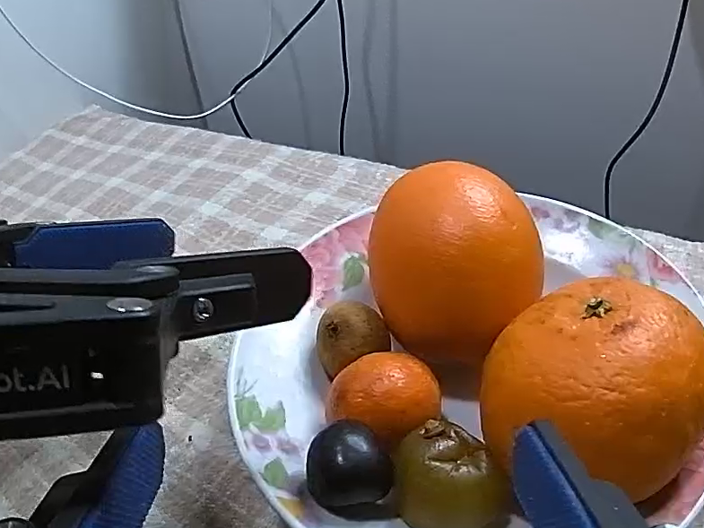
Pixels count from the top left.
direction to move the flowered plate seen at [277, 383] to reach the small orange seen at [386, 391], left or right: right
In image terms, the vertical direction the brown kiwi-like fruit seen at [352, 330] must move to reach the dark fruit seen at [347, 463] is down.
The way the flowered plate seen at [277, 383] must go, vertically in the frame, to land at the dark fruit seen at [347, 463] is down.
